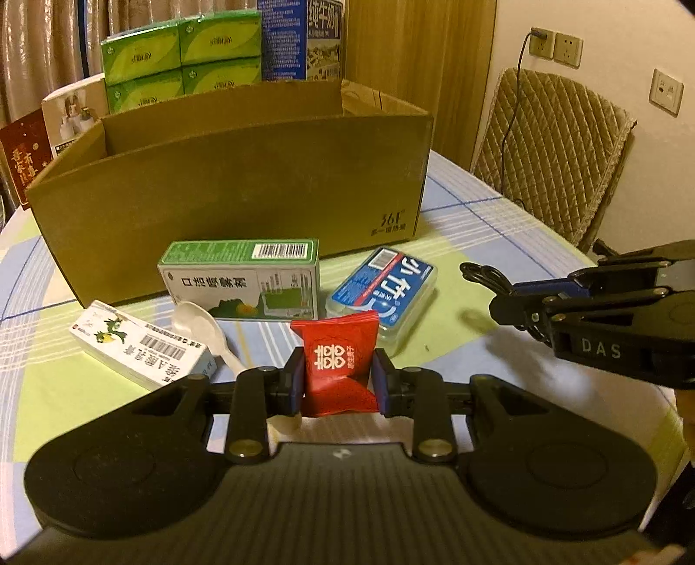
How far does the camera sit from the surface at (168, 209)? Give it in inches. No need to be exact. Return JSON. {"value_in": 9}
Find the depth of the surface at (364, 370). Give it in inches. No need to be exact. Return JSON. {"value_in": 5}
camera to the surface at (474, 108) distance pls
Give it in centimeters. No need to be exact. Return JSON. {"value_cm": 93}
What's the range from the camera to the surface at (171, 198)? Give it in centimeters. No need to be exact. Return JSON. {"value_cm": 22}
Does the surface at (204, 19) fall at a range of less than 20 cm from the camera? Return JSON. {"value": false}
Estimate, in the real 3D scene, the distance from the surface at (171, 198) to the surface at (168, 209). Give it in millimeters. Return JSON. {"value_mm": 10}
